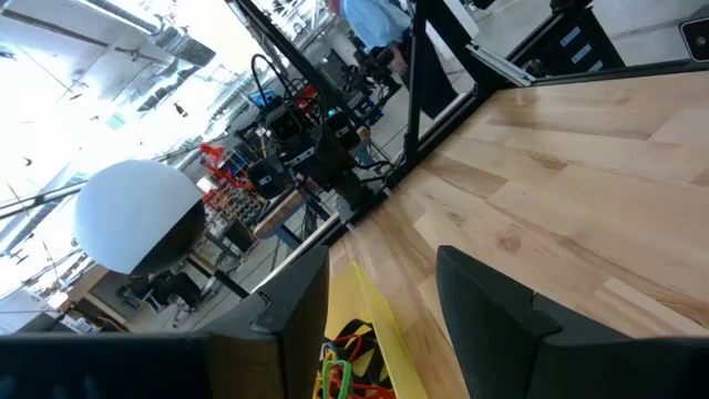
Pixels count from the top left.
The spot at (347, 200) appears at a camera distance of 0.76 meters.
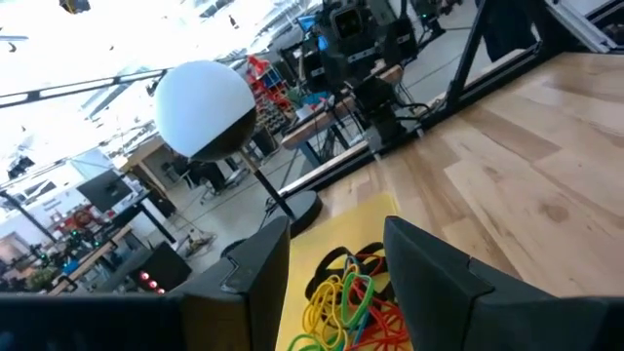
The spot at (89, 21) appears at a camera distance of 3.73 meters.
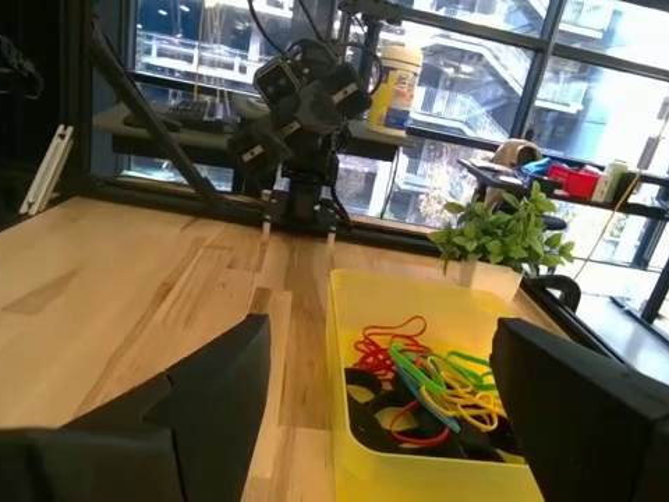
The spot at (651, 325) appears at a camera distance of 2.94 meters.
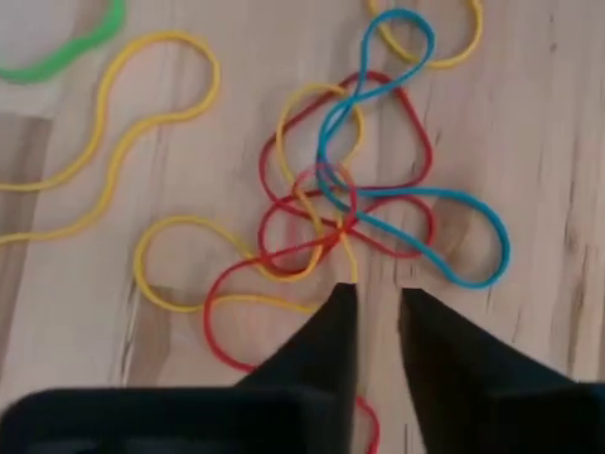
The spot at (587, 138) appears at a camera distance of 0.15 meters.
